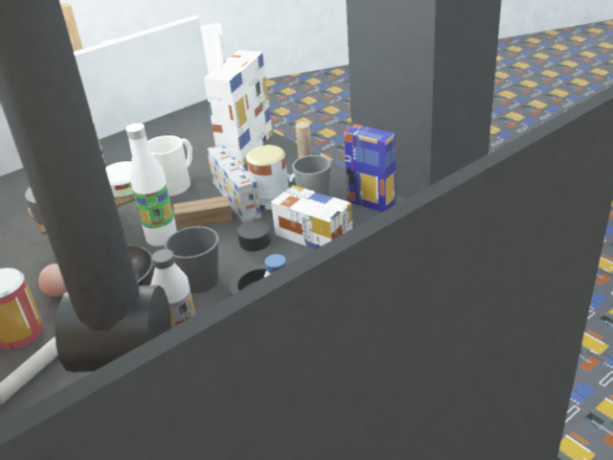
I want to know how far the cap at (254, 235) is from the camera. I need it in feet.
Roughly 4.0ft.

How far into the scene is the box at (239, 103), counting from the camera in feet?
Roughly 4.7ft.

From this vantage point, how far off is the cylinder at (304, 139) in feet?
Roughly 4.7ft.

how far is the spot at pixel (341, 177) from the cap at (254, 235) in real life
I need it in feet.
Roughly 0.9ft.

Distance of the spot at pixel (234, 128) from the lens in feet?
Roughly 4.7ft.

